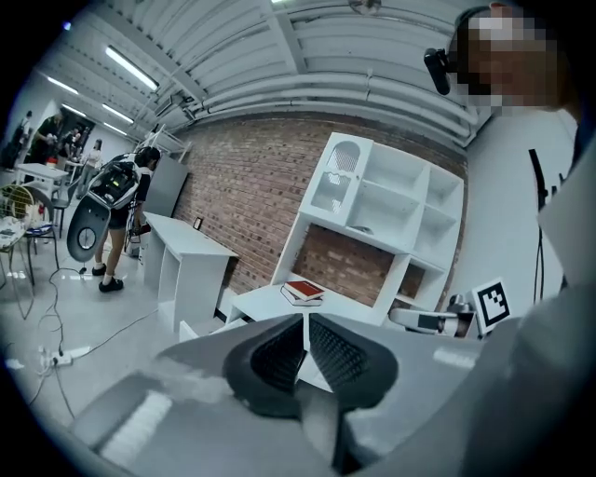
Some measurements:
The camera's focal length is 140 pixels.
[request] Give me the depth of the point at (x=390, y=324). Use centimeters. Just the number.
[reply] 72.0
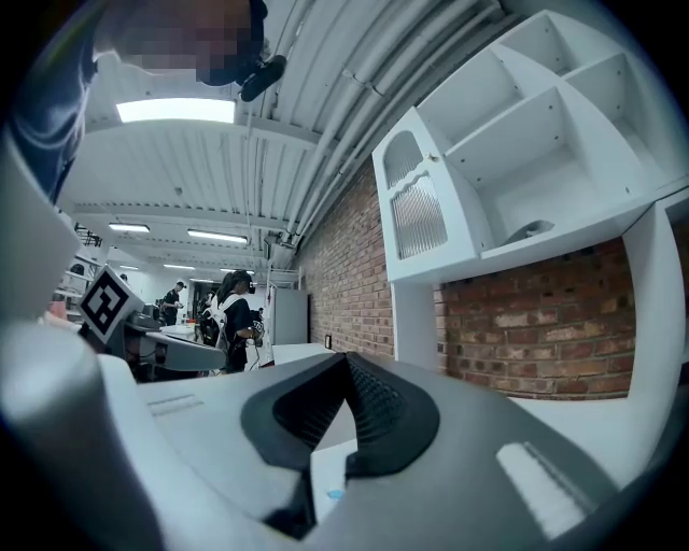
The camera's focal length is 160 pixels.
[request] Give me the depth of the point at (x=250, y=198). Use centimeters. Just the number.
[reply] 226.4
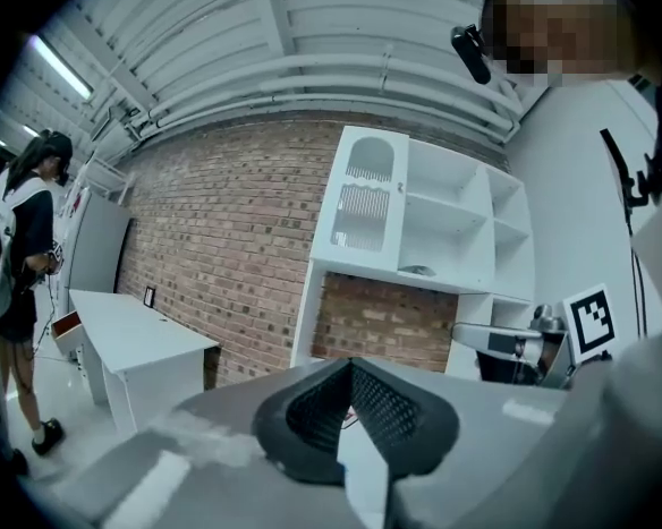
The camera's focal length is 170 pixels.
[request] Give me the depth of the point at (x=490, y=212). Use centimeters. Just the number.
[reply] 54.6
